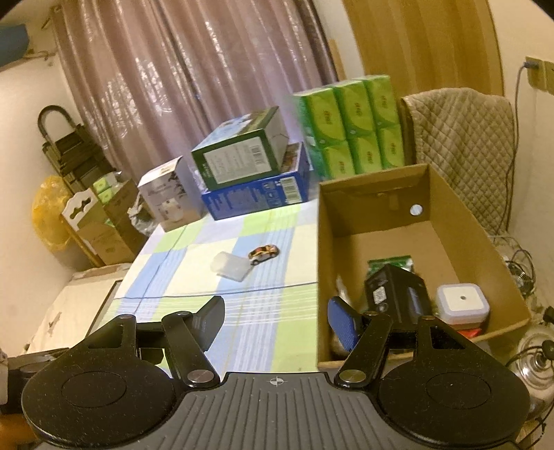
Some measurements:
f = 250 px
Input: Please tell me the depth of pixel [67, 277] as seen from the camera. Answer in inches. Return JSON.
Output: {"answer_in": 55.0}
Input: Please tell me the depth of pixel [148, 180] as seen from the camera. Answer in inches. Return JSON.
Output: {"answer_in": 27.0}
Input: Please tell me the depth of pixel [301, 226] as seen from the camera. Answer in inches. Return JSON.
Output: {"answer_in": 23.3}
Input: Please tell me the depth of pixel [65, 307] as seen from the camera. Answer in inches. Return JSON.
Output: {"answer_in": 45.1}
